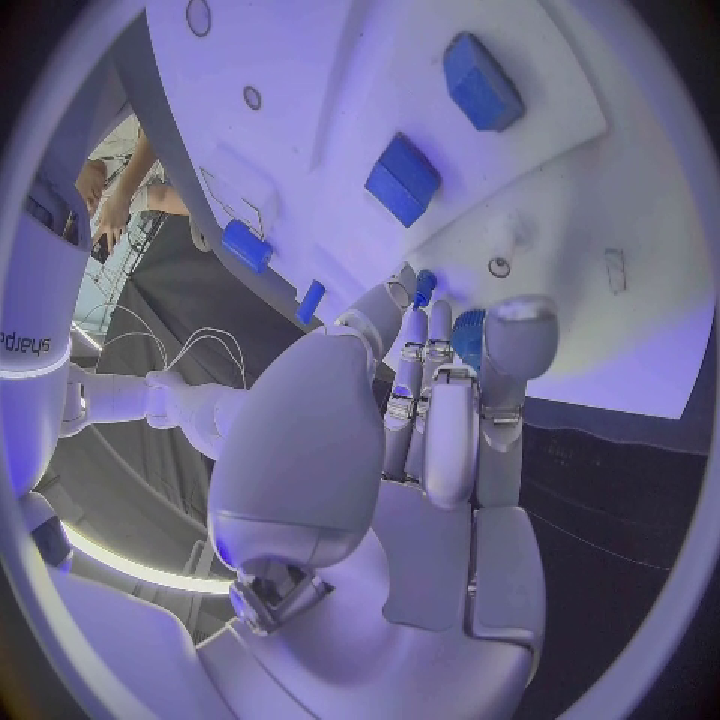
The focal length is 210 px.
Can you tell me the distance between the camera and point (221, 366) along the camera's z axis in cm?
103.8

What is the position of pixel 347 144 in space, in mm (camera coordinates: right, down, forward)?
(-8, -77, 71)

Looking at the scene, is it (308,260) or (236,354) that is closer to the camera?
(308,260)

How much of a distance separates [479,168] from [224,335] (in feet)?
4.342

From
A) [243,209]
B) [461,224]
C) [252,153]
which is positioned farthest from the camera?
[243,209]

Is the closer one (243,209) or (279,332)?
(243,209)

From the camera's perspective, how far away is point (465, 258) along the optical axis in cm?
9.0

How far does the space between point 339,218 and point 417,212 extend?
75mm

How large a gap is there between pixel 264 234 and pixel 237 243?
0.250ft

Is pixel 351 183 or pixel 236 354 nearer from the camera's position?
pixel 351 183

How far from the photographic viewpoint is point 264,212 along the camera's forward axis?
13.7cm

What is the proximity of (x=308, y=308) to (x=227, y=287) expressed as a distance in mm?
1207

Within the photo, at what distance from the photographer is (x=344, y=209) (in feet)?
0.360

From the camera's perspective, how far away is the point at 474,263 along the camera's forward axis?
0.291ft

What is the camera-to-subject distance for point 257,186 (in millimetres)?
121

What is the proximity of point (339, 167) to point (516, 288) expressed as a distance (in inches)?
3.97

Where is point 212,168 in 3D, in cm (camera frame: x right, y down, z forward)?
(-12.4, -12.6, 11.0)

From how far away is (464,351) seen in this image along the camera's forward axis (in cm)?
12.0

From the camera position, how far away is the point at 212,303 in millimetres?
1024

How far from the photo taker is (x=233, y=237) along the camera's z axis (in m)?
0.204

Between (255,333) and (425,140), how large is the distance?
1.187m

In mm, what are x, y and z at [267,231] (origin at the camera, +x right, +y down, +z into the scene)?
(-92, -98, 165)

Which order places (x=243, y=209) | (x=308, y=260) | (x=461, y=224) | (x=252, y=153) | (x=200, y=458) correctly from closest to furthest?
(x=461, y=224)
(x=252, y=153)
(x=243, y=209)
(x=308, y=260)
(x=200, y=458)
